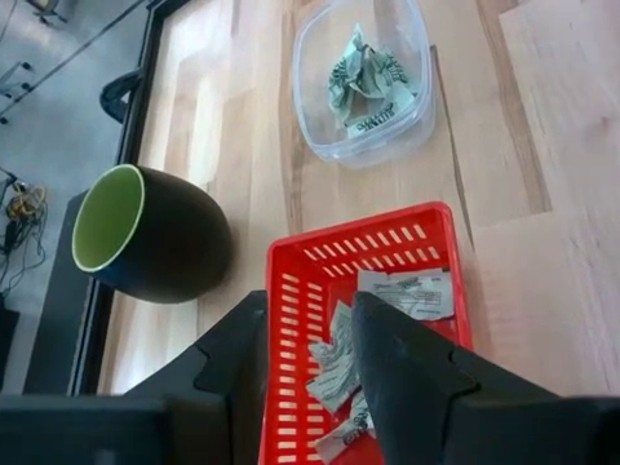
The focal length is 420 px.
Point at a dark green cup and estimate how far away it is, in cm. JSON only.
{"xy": [147, 233], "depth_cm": 28.5}
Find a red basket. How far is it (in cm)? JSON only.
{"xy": [375, 258], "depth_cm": 26.0}
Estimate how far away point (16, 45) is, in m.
4.135
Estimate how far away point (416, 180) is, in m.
0.286
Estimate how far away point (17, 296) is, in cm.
242.3
